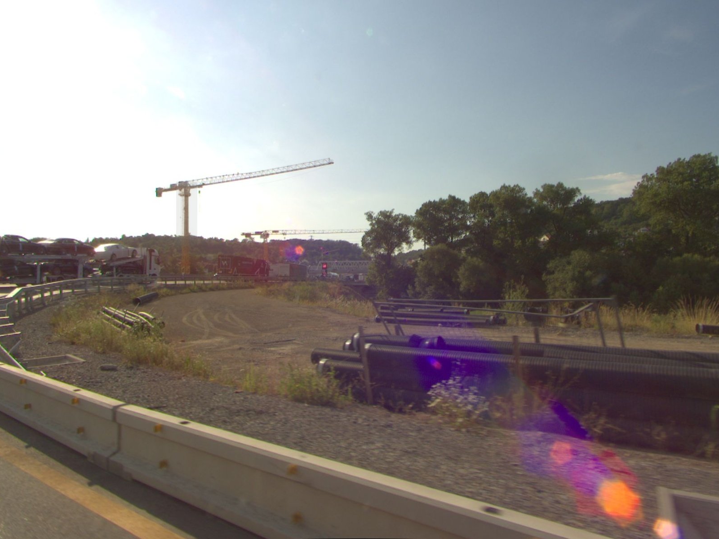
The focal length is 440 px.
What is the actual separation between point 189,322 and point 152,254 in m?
32.2

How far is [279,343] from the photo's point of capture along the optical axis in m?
14.7

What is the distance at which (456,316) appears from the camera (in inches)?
768

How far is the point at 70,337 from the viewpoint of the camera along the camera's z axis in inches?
485

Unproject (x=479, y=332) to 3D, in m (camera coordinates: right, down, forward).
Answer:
(4.67, 2.38, 17.21)

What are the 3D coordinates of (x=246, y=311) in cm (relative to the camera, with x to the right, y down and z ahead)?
(-677, 238, 2626)

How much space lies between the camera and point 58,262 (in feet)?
121

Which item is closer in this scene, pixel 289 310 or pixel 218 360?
pixel 218 360

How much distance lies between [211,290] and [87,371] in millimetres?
41318

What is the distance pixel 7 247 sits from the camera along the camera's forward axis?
3227 centimetres

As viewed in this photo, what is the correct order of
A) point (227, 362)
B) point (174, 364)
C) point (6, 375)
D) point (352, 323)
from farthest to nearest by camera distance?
point (352, 323)
point (227, 362)
point (174, 364)
point (6, 375)

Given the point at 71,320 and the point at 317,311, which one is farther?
the point at 317,311

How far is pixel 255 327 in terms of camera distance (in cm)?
2038

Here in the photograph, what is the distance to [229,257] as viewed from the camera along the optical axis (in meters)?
69.2

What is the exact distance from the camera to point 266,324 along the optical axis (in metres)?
21.2

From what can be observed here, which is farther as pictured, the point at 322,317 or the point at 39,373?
the point at 322,317

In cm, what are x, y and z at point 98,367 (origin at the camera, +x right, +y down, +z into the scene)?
(-482, 174, 808)

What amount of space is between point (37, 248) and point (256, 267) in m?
44.1

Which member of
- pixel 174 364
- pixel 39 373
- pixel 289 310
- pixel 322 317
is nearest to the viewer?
pixel 39 373

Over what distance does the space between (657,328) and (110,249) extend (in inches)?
1764

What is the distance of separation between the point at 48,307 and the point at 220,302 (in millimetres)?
12891

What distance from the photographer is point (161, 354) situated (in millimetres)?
9116

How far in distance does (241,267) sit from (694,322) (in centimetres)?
6452
